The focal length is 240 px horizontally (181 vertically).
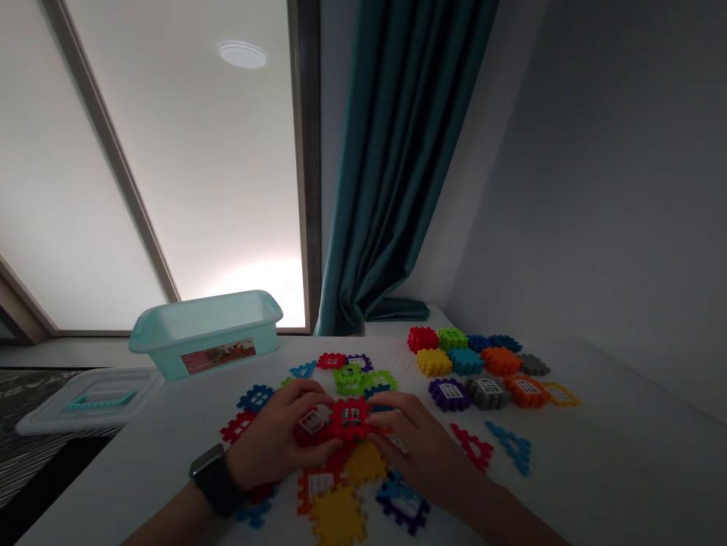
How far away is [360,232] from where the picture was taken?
2.931 ft

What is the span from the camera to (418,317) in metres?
1.11

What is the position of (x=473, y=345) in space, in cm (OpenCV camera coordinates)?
(23.9, 21.1, 54.1)

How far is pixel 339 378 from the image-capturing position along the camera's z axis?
429 millimetres

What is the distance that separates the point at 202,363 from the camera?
416 millimetres

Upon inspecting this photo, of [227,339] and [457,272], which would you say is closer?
[227,339]

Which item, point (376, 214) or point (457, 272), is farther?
point (457, 272)

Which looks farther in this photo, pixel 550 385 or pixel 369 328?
pixel 369 328

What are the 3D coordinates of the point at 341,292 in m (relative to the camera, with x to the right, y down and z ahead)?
(-0.103, 0.113, 1.054)

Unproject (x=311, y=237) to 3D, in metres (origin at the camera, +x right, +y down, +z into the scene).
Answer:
(-0.243, -0.217, 1.059)

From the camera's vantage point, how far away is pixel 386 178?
80.6cm

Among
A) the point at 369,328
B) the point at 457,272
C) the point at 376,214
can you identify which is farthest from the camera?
the point at 457,272

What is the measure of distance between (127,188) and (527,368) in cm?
154.5

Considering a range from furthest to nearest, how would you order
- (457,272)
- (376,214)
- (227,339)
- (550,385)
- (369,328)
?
(457,272) → (369,328) → (376,214) → (550,385) → (227,339)

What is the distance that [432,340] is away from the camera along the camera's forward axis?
51.0 centimetres

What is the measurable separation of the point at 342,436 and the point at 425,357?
24.0 cm

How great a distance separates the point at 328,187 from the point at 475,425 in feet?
3.22

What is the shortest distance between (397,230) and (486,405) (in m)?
0.69

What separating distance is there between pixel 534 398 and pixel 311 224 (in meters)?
0.97

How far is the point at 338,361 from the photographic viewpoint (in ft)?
1.55

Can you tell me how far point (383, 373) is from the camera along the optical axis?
46.0cm

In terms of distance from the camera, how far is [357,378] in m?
0.44

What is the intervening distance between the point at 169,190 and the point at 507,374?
1524 mm
